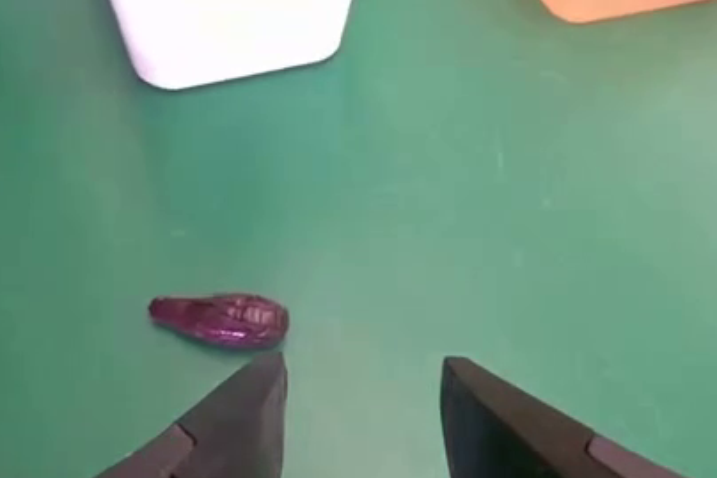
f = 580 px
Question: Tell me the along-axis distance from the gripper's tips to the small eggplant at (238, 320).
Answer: approximately 12.3 cm

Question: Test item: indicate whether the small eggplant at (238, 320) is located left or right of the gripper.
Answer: left

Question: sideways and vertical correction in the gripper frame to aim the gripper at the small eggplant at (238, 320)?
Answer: 4.3 cm to the left, 4.7 cm down

